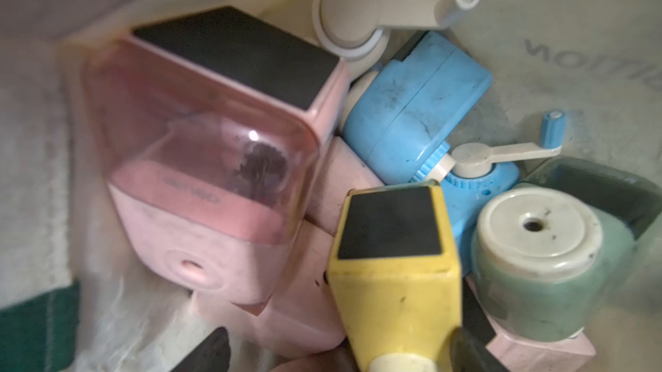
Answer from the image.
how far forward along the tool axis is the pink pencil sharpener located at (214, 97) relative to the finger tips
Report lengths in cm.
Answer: 0.5 cm
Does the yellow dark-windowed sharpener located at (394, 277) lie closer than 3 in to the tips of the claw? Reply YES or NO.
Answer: YES
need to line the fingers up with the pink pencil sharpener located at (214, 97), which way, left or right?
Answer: left
